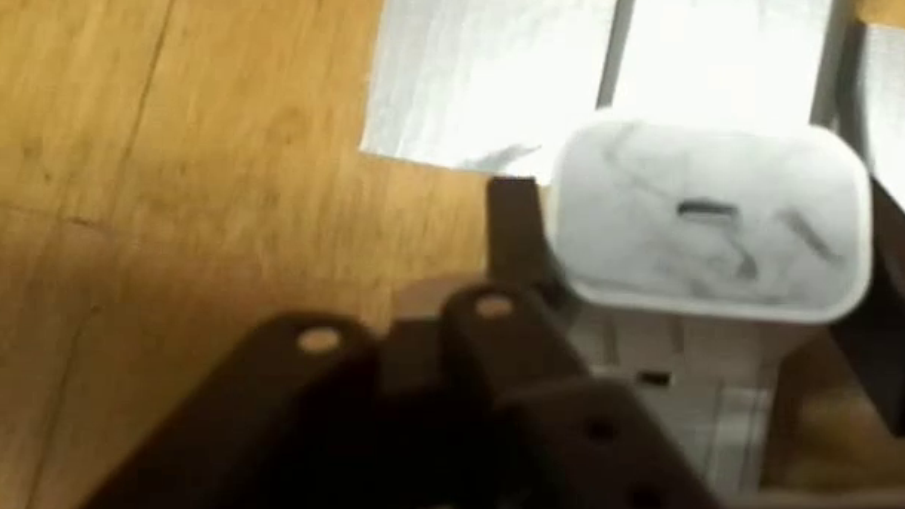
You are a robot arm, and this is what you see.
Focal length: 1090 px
need width of the white charger block at pixel (705, 220)
Report lengths in cm. 2.5
What's the physical length of the white charger block at pixel (705, 220)? Report lengths in cm. 4.2
